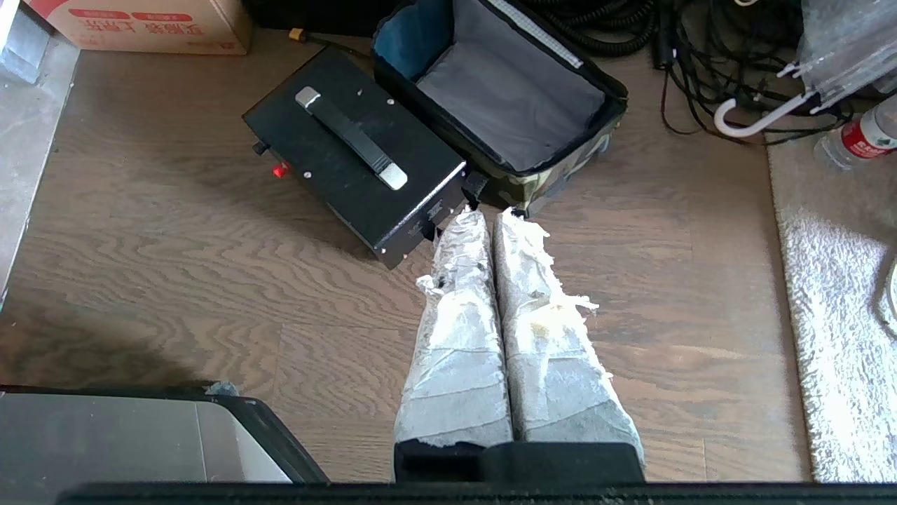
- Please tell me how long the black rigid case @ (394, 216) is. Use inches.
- 11.2 in
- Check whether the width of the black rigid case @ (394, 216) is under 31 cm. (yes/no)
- yes
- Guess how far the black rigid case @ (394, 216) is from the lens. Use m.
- 0.578 m
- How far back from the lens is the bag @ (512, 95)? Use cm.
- 77.0 cm
